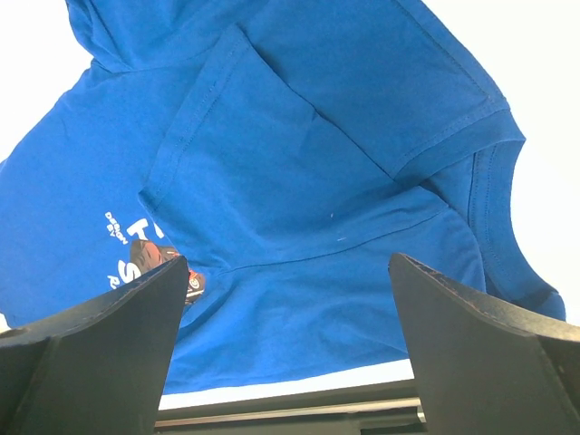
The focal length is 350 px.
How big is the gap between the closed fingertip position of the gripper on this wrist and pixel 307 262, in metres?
0.134

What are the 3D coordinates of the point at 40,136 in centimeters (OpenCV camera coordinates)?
(-24.2, -8.3, 33.8)

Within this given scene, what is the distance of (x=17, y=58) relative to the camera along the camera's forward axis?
1.011 feet

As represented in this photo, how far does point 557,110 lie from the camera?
7.27 inches

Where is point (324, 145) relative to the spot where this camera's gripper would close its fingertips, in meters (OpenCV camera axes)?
(0.024, -0.069, 0.089)

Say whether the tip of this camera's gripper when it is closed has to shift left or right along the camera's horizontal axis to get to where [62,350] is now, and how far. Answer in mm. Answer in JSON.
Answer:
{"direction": "left", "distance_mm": 43}

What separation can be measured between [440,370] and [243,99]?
20.9 centimetres

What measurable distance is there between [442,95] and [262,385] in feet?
1.044

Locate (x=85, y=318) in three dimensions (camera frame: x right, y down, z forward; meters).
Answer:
(-0.049, 0.023, 0.084)

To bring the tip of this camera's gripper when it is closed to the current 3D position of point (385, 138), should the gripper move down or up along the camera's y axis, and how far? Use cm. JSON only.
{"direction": "up", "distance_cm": 7.1}

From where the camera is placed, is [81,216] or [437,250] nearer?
[437,250]

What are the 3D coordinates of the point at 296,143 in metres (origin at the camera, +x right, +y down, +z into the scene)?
(0.004, -0.055, 0.246)

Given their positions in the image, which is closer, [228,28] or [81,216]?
[228,28]

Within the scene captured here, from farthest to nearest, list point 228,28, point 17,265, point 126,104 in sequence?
point 17,265 → point 126,104 → point 228,28

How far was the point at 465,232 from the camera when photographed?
224 mm

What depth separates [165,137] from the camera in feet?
0.927

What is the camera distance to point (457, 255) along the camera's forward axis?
234 mm

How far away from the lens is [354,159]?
23.5 centimetres

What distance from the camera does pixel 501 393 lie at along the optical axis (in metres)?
0.072

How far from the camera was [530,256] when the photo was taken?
22.2 centimetres

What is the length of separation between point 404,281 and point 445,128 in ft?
0.387

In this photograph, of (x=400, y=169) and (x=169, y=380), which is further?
(x=169, y=380)

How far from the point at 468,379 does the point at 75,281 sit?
44.7cm

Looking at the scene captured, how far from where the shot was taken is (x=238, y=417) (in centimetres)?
40.8

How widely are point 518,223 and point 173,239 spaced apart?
0.871 feet

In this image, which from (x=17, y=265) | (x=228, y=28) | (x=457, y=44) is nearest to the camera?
(x=457, y=44)

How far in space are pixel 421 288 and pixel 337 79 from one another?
0.501 ft
